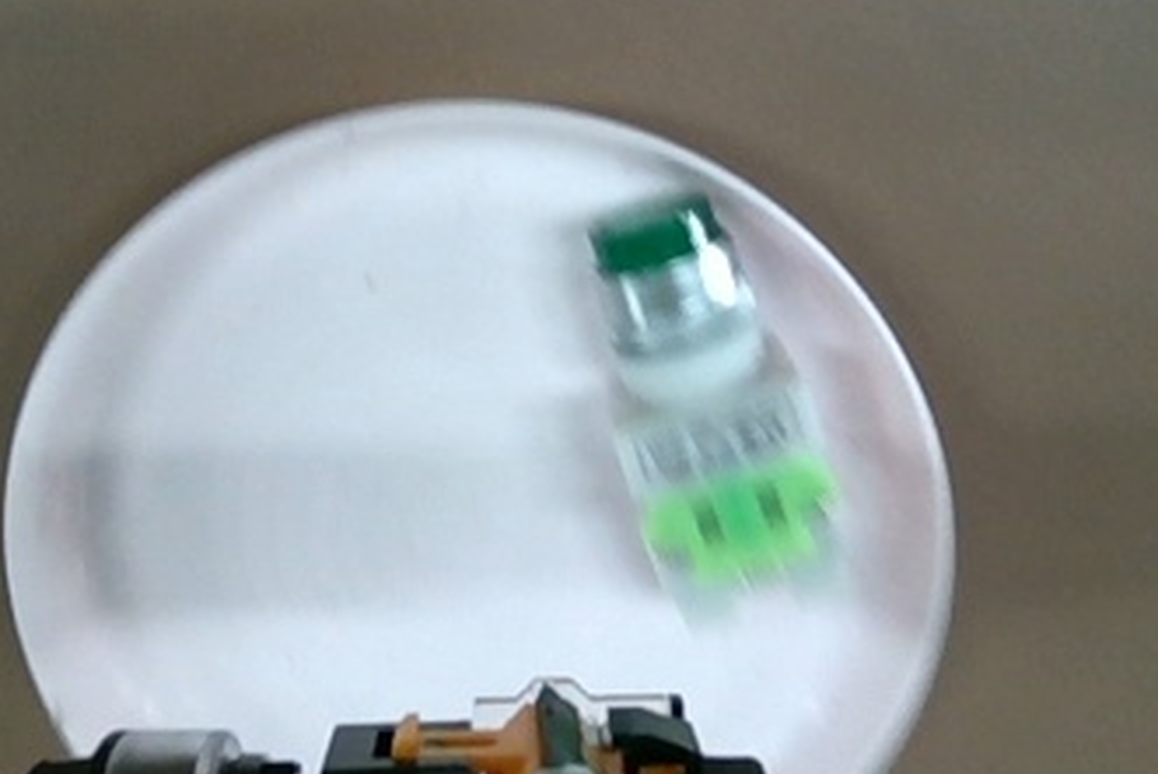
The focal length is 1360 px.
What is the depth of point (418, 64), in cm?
25.5
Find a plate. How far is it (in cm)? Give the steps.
Location: (316, 499)
Endpoints: (29, 391), (948, 514)
Size in the image = √((948 − 29)² + (514 − 391)²) = 927 px
Physical size ≈ 17.8 cm
Depth = focal length × physical size / size in the image = 1360 × 17.8 / 927 = 26.1 cm
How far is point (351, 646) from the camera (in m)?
0.286
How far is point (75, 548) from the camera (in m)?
0.274
